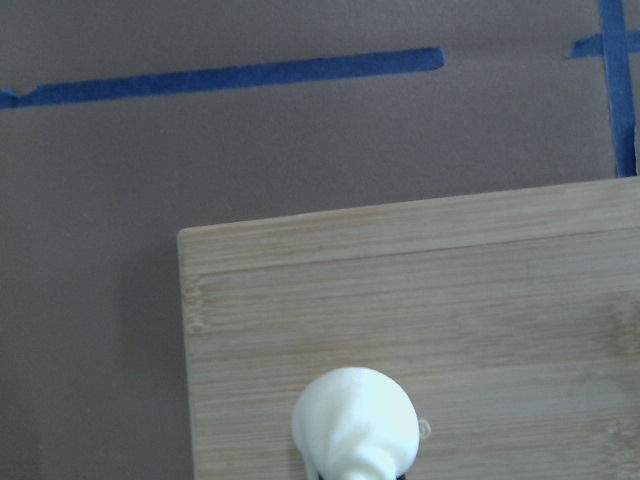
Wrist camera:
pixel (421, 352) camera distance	17.6 cm
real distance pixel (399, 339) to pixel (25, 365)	16.4 cm
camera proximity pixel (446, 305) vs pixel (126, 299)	pixel (446, 305)
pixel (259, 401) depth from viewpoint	17.8 cm
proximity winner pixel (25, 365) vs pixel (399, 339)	pixel (399, 339)
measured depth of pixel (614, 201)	17.6 cm
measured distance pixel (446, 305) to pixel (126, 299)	13.6 cm
